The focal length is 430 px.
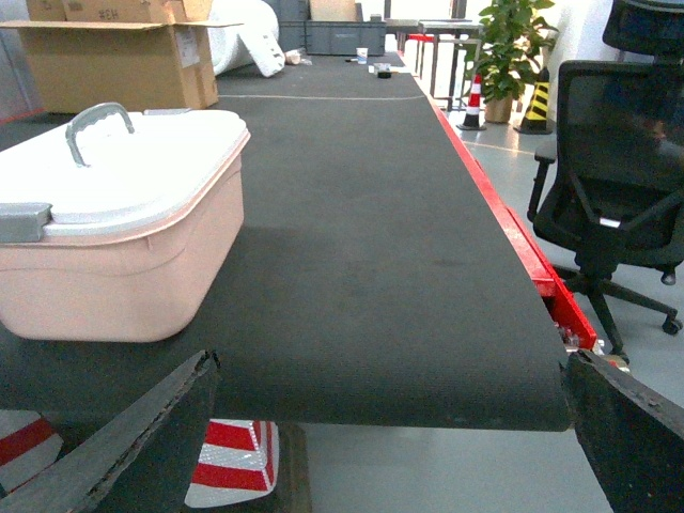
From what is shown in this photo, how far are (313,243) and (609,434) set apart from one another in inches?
22.01

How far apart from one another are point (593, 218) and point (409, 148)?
762mm

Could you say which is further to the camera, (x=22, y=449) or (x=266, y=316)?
(x=22, y=449)

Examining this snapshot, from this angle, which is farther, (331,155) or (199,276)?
(331,155)

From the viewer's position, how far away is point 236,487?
998 millimetres

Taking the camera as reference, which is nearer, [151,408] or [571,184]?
[151,408]

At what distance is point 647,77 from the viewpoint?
1.175 meters

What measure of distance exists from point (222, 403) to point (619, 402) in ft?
1.311

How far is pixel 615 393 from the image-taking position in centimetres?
8.2

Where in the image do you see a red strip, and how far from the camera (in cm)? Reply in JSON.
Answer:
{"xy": [502, 214], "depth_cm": 72.1}

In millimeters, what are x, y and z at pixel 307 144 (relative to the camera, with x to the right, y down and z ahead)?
(-98, -307, 1069)

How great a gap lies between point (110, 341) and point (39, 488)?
408mm

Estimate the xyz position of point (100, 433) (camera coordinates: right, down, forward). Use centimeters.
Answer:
(-4.2, 2.8, 7.4)

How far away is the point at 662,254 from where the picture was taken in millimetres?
1388

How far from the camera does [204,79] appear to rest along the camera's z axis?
1408mm

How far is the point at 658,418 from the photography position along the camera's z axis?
7.3 centimetres

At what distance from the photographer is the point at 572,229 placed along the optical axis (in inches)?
60.46

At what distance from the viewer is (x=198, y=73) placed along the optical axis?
1.360 metres
